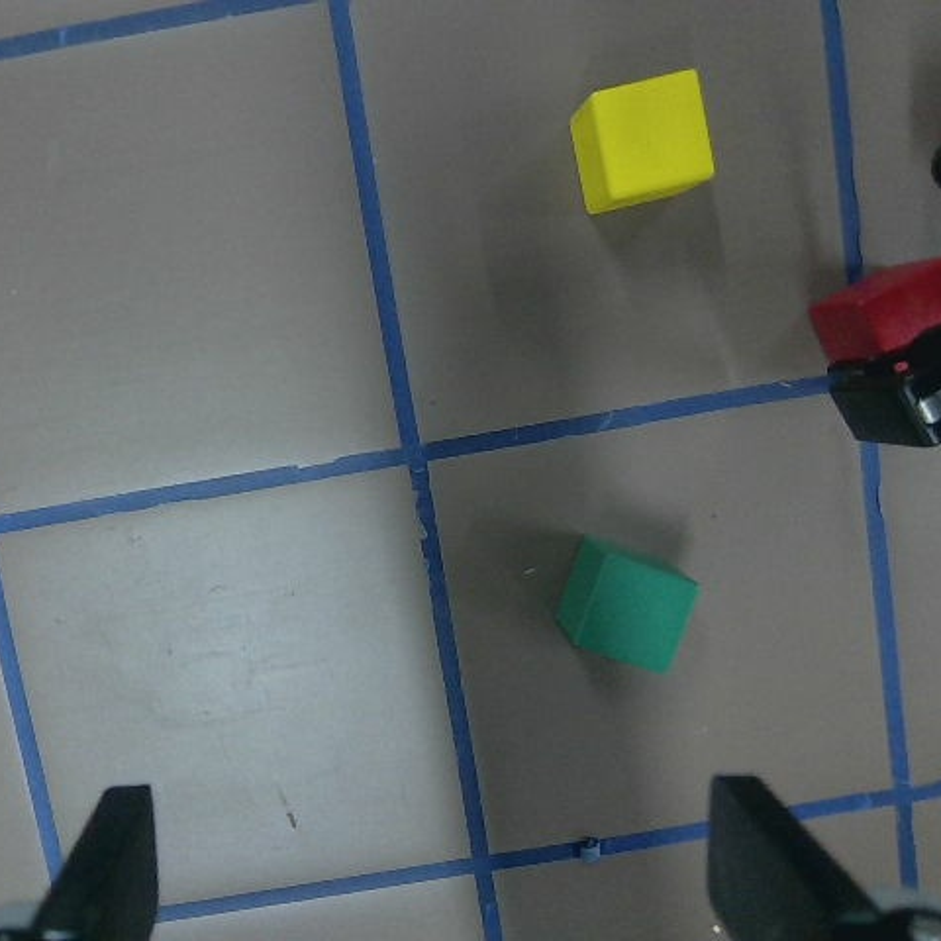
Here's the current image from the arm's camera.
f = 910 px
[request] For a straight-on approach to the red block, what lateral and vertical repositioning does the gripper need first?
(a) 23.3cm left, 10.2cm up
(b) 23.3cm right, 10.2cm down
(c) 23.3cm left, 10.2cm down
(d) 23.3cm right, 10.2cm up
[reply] d
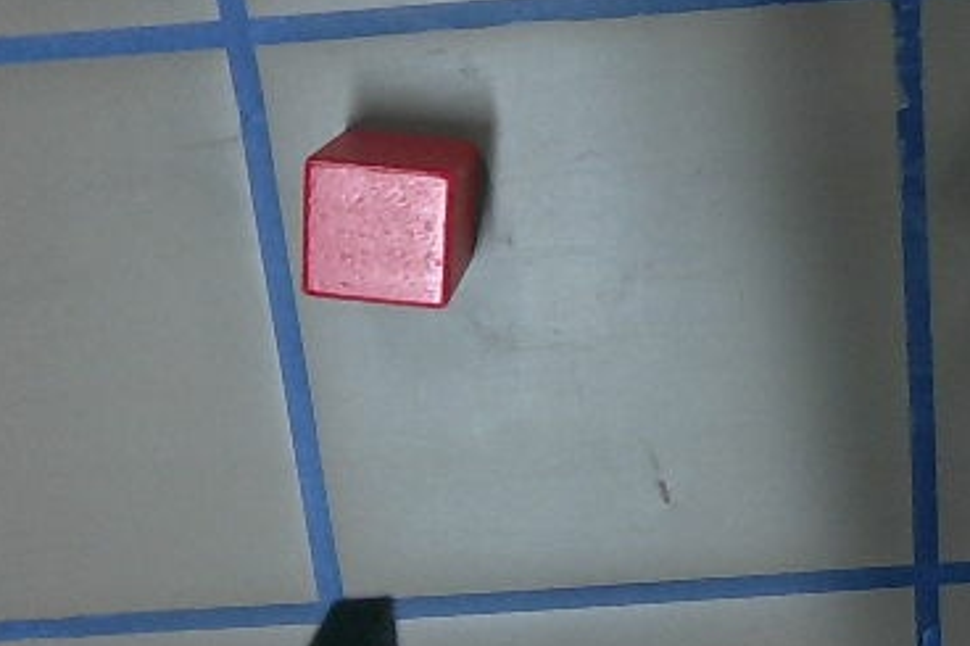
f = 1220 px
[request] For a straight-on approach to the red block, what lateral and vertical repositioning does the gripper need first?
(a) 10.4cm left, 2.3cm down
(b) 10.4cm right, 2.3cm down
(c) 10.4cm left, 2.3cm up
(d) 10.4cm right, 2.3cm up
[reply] c
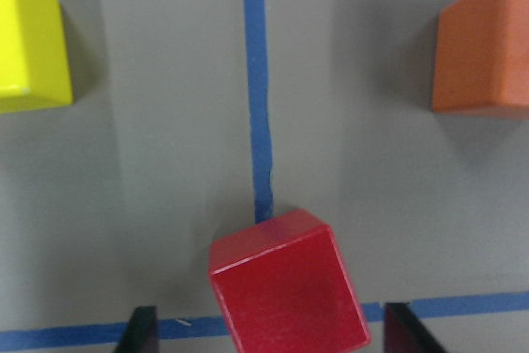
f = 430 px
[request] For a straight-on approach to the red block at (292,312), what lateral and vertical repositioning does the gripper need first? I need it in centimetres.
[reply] 0.9cm right, 0.3cm up
